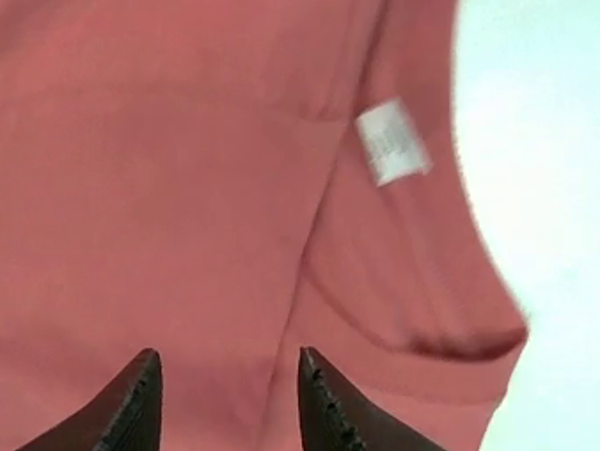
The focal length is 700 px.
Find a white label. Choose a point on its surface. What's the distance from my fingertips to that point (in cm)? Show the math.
Where the fingertips would meet: pixel (231, 349), depth ≈ 14.9 cm
White label: pixel (394, 148), depth ≈ 24.0 cm
Forward = object depth - fingertip depth = 24.0 - 14.9 = 9.1 cm
Right of the fingertips ≈ 5.5 cm
Down from the fingertips ≈ -5.8 cm
Straight-line distance = √(forward² + right² + down²) = √(9.1² + 5.5² + (-5.8)²) = 12.1 cm
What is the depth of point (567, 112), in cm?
24.1
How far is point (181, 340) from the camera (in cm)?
27.6
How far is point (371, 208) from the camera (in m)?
0.25
